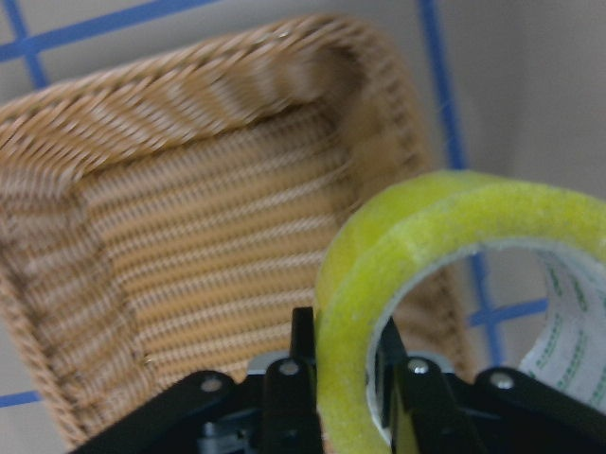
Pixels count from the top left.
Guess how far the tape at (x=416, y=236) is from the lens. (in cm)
Approximately 11.9cm.
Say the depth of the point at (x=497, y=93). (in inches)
Its depth is about 10.2in.
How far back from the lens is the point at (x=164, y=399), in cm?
Approximately 10.0cm.
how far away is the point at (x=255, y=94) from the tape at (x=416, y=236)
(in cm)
Somewhere around 16.8cm.
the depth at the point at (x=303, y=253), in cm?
I'd estimate 29.6cm.
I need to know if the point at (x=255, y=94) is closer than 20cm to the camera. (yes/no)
no
